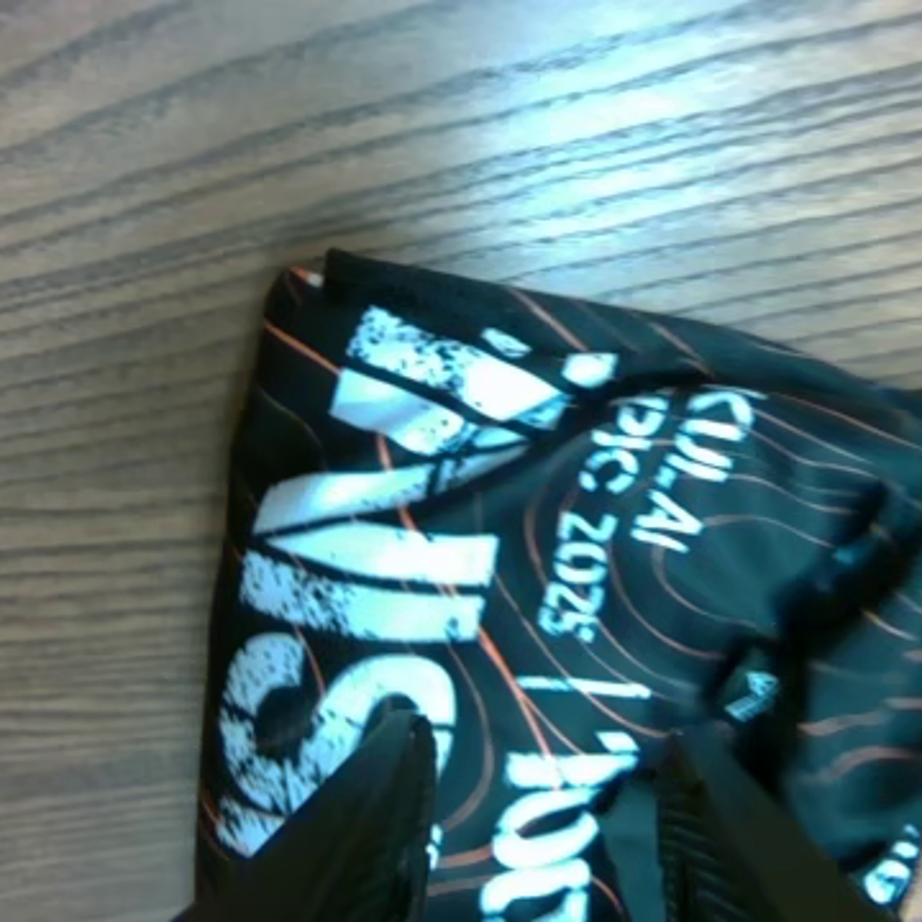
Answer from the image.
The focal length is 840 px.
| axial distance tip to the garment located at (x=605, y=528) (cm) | 8.8 |
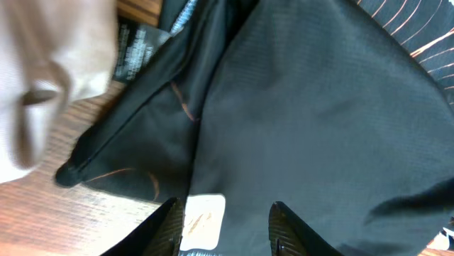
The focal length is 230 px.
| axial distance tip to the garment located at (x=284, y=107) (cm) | 5.0 |
